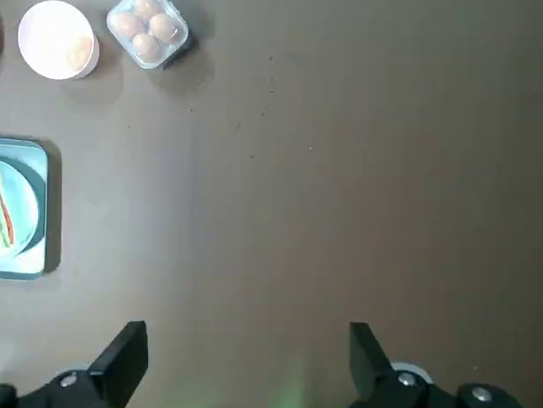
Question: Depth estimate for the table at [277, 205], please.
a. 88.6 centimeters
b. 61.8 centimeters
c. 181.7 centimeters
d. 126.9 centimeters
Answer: b.

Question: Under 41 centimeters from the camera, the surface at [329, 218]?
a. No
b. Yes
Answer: a.

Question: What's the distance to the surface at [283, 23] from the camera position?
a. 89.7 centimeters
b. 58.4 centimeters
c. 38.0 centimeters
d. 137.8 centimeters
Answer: b.

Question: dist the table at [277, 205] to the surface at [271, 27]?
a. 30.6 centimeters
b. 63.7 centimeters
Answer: a.

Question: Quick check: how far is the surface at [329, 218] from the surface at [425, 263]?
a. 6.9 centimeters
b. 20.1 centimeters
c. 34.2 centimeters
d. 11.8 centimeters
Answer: b.

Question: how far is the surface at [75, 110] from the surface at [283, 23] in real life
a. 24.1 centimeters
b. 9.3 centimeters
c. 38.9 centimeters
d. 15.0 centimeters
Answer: c.

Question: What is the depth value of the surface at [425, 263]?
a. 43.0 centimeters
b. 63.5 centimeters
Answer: b.

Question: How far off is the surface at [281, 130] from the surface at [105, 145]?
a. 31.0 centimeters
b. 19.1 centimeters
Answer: a.

